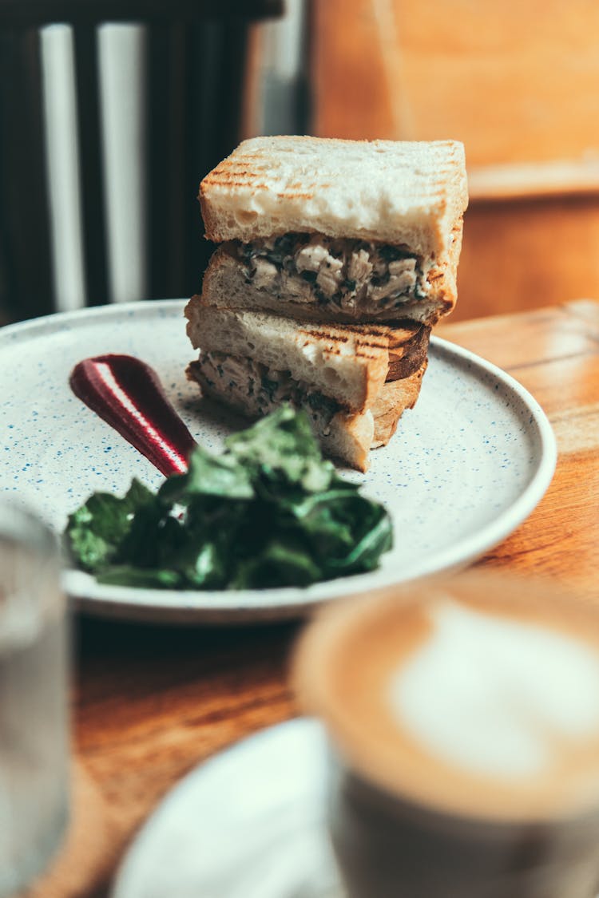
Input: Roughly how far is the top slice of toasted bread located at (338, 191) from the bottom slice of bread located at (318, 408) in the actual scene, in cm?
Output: about 9.1 cm
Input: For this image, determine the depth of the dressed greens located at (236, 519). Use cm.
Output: about 49.4 cm
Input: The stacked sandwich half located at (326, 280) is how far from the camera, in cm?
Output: about 63.9 cm
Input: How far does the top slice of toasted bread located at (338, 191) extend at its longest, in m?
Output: about 0.113 m
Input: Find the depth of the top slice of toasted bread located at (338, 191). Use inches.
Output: about 24.6 in
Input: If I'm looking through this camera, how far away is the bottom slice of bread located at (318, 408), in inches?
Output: about 25.0 in
